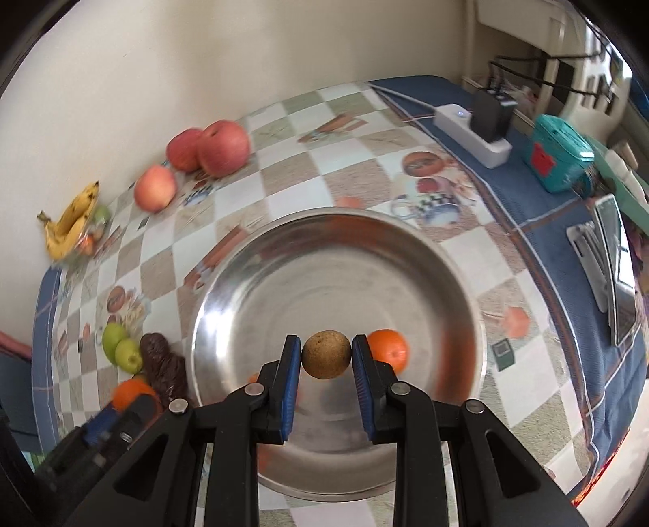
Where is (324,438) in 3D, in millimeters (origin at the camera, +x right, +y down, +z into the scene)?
(1, 127, 168)

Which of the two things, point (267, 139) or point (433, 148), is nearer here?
point (433, 148)

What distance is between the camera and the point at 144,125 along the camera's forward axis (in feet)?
1.013

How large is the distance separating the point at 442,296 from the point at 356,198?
131 mm

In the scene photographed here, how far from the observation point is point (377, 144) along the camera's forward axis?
26.9 cm

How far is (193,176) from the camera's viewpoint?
339 millimetres

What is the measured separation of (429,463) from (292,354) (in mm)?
72

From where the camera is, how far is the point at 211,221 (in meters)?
0.272

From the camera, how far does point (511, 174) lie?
0.758 feet

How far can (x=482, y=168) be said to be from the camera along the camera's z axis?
245 millimetres

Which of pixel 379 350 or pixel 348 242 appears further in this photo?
pixel 348 242

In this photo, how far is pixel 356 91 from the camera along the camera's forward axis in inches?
13.10

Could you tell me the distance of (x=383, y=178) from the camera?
0.809ft

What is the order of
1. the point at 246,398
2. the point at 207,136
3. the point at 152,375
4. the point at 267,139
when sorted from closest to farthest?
the point at 246,398, the point at 152,375, the point at 207,136, the point at 267,139

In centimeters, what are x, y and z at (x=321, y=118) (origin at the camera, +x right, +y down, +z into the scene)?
(-0.2, -24.8, 32.9)

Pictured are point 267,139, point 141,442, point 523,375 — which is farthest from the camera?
point 267,139

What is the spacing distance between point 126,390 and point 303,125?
39.1 centimetres

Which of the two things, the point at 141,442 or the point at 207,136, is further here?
the point at 207,136

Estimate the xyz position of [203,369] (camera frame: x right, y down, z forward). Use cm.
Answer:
(-10.1, 7.7, 18.4)

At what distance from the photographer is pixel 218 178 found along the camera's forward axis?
12.36 inches

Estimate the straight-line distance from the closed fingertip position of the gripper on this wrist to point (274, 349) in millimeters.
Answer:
91

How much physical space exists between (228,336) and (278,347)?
4.9cm

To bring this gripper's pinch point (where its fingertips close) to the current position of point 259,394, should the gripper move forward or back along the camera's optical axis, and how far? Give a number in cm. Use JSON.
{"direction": "back", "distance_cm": 5.5}

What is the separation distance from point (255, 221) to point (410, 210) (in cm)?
16.0

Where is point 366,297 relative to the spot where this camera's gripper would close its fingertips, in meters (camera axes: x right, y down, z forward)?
(0.036, -0.020, 0.079)

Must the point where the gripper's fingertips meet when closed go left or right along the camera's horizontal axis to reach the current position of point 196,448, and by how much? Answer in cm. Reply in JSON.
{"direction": "left", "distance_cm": 4.2}

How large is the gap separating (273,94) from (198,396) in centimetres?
47.5
